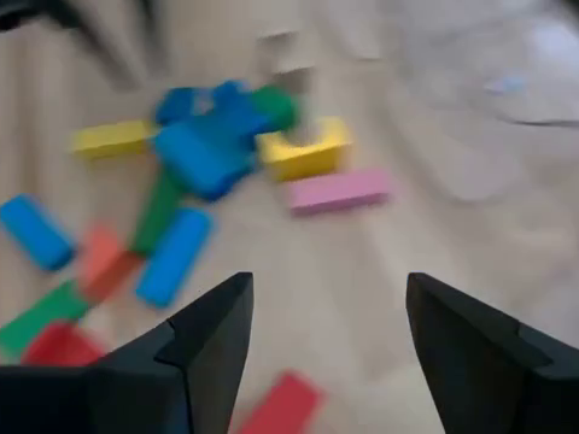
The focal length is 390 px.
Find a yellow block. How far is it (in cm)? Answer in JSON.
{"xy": [106, 140], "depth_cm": 33.6}
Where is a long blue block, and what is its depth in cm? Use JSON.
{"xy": [182, 241], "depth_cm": 29.2}
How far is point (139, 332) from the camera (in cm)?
27.5
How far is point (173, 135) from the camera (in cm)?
30.9
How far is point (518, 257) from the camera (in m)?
0.28
